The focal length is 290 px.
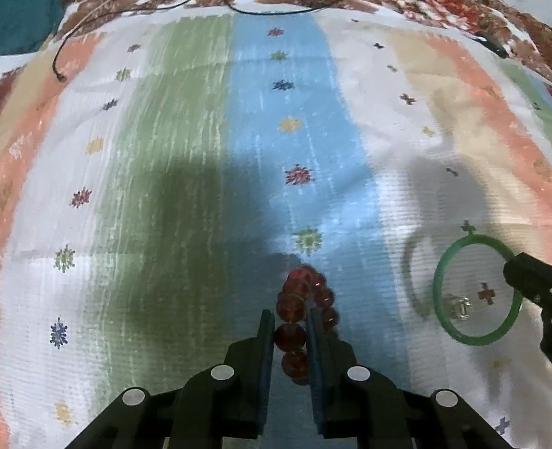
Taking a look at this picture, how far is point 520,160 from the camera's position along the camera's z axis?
9.89 inches

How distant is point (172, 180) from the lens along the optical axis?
0.710 ft

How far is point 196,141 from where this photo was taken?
23.5 centimetres

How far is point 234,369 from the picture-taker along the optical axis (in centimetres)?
7.6

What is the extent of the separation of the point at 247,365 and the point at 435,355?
0.499 feet

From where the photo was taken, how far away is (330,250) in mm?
194

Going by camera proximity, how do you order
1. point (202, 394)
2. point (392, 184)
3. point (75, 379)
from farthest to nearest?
point (392, 184)
point (75, 379)
point (202, 394)

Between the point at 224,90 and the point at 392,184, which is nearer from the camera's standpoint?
the point at 392,184

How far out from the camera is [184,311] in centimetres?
17.0

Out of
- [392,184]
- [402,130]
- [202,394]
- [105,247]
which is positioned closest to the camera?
[202,394]

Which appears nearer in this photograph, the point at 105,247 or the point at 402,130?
the point at 105,247

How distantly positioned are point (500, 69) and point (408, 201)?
18.40 inches

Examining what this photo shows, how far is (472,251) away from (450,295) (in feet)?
0.153

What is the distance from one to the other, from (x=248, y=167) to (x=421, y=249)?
14.7 centimetres

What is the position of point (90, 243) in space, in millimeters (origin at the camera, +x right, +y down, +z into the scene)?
(-142, 11, 187)

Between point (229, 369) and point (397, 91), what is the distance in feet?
1.055

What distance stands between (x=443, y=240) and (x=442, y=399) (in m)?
0.170

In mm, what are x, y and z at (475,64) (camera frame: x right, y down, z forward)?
(340, -291, 355)

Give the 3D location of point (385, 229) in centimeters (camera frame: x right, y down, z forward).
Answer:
(8.0, 0.3, 20.1)

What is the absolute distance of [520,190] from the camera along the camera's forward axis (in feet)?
0.751

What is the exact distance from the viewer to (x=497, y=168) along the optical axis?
0.238m

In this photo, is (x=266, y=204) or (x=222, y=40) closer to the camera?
(x=266, y=204)

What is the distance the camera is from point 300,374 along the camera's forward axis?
115mm
